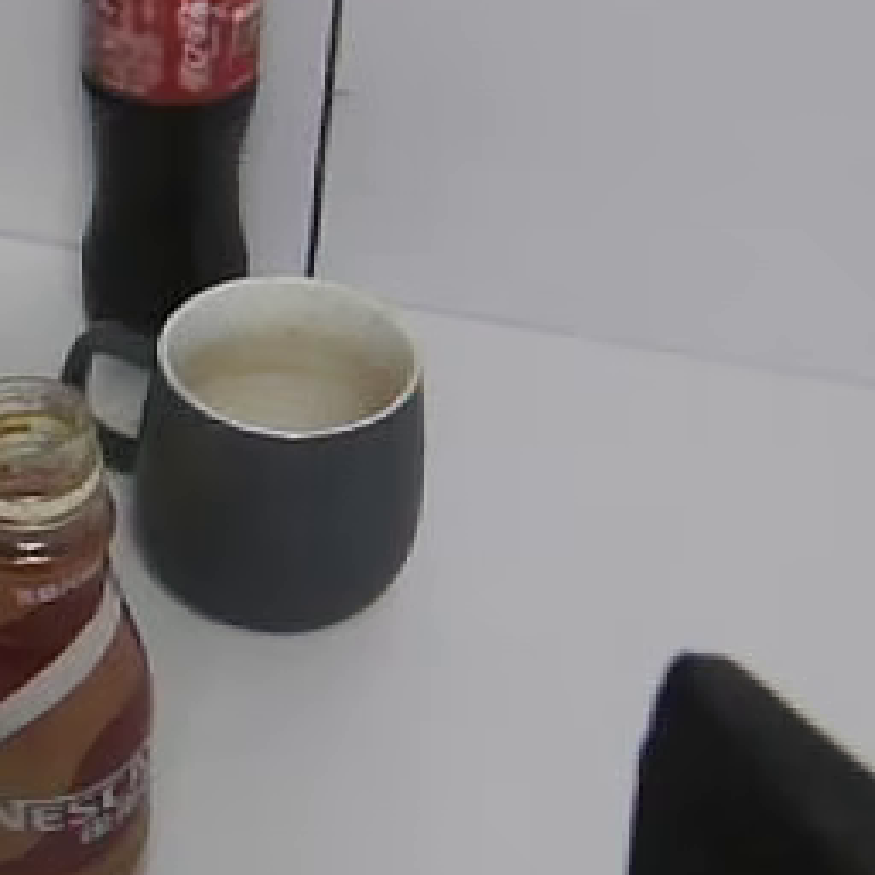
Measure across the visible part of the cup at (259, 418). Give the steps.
Real size ≈ 10.7 cm
Edge pixels: (217, 289), (326, 624)
Size in the image = √((326 − 217)² + (624 − 289)²) = 352 px
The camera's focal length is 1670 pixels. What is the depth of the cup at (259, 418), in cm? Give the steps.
Depth = focal length × real size ÷ size in the image = 1670 × 10.7 ÷ 352 = 50.8 cm
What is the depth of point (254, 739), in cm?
48.4
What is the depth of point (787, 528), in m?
0.560
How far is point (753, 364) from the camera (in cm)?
62.7
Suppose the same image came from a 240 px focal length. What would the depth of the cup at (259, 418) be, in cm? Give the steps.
Depth = focal length × real size ÷ size in the image = 240 × 10.7 ÷ 352 = 7.3 cm
